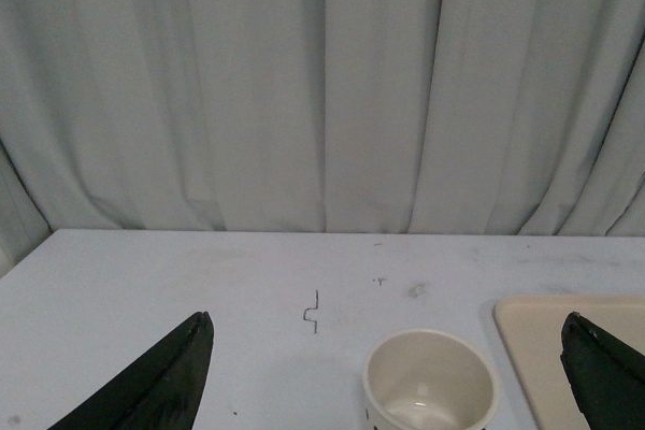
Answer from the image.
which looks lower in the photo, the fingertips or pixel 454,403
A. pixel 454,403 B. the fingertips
A.
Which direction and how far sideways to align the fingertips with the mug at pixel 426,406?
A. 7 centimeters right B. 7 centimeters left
A.
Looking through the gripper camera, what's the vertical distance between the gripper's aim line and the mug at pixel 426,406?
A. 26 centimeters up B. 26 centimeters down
B.
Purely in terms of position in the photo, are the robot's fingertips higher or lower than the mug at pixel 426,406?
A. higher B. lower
A.
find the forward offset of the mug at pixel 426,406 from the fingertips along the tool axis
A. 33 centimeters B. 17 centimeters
B.
